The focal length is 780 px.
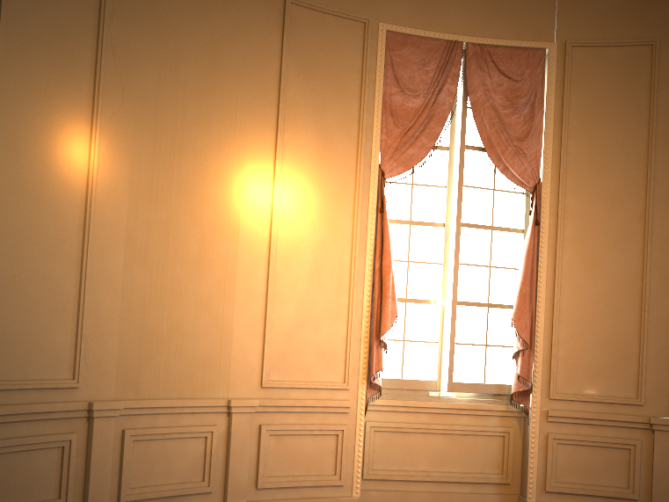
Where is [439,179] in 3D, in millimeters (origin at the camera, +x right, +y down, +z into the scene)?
(842, -570, 6301)

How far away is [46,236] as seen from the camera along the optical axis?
4.43 meters

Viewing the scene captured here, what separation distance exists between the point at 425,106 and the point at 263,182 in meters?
1.43

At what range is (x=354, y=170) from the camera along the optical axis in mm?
5921

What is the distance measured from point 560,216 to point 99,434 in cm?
372

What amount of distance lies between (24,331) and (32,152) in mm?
977

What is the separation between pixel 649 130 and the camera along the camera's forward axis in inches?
236

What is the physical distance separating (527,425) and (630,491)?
91 cm

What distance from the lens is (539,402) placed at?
232 inches

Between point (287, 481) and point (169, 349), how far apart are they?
132 cm

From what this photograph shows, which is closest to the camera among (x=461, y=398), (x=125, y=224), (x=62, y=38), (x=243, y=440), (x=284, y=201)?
(x=62, y=38)

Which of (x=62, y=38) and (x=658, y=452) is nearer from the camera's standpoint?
(x=62, y=38)

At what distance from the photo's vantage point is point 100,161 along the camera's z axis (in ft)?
15.6

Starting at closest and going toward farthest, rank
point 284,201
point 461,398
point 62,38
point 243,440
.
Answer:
1. point 62,38
2. point 243,440
3. point 284,201
4. point 461,398

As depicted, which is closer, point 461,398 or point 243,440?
point 243,440

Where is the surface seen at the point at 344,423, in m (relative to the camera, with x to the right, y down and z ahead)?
(0.07, 1.28, 5.72)

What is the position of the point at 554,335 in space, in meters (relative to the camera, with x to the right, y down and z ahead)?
(1.70, 0.65, 5.93)

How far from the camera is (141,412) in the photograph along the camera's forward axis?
4873mm

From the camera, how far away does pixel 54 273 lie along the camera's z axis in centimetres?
447

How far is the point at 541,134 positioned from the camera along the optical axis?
243 inches

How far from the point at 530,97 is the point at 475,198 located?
2.93 feet

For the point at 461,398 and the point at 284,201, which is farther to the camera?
the point at 461,398

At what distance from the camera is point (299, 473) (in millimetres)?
5551
